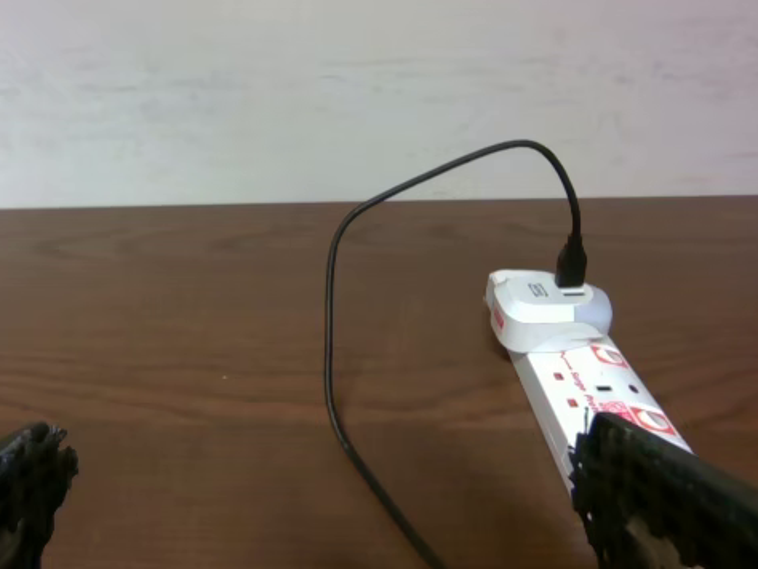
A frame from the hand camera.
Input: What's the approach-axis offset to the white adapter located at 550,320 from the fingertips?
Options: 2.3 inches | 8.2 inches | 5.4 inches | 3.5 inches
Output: 8.2 inches
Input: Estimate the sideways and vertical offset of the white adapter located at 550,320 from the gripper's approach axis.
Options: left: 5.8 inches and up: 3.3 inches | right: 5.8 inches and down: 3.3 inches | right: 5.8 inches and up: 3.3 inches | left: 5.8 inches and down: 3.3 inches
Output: right: 5.8 inches and down: 3.3 inches
